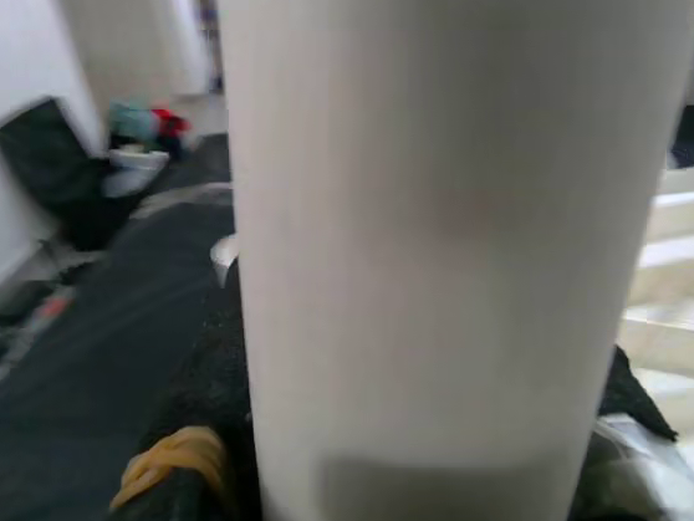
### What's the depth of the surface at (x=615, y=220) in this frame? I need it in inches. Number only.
2

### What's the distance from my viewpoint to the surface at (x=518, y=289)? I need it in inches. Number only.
2

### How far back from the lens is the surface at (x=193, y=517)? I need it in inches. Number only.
2

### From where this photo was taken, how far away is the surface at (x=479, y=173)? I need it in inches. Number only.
2

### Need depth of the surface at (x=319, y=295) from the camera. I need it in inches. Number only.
2

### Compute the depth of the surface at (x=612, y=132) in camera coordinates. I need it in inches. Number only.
2

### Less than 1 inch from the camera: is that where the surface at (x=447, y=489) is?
no

